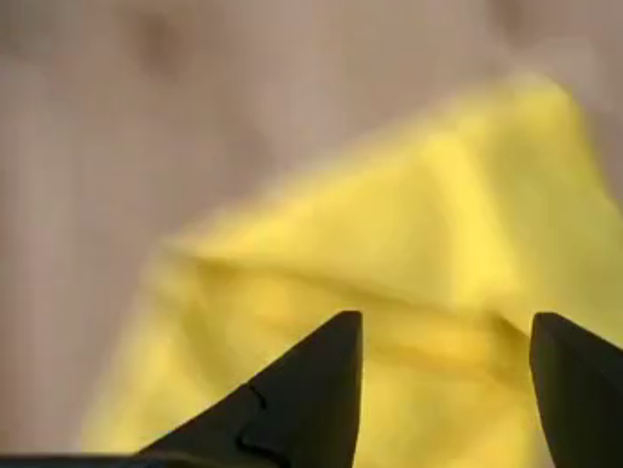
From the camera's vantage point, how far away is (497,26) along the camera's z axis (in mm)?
262

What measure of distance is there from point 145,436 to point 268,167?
11.1cm

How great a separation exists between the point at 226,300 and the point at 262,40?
0.114 metres

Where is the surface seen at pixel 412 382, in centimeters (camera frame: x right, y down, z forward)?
(3.9, 5.7, 22.3)

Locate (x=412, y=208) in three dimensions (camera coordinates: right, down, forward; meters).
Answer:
(0.042, -0.011, 0.240)

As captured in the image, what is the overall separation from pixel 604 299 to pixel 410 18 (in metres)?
0.151

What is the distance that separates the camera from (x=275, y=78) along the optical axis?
256mm

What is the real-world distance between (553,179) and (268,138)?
123 mm

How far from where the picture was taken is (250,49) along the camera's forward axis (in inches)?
10.21

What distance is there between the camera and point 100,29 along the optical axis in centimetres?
26.2

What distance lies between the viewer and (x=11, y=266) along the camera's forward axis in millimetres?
235

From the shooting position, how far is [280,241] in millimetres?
236

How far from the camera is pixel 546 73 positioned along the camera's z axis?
0.841 ft

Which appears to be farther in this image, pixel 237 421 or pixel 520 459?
pixel 520 459

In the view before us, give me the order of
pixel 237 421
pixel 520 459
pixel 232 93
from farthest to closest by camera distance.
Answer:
pixel 232 93 → pixel 520 459 → pixel 237 421

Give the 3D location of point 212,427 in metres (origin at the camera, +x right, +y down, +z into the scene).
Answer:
(-0.010, 0.021, 0.064)

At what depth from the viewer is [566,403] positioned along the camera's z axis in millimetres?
83

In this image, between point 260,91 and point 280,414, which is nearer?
point 280,414

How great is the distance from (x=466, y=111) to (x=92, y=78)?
0.157 m

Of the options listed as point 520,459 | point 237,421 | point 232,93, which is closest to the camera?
point 237,421

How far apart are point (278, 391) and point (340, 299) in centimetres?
16.0

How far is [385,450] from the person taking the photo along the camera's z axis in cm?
21.6

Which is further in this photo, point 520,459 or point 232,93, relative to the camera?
point 232,93
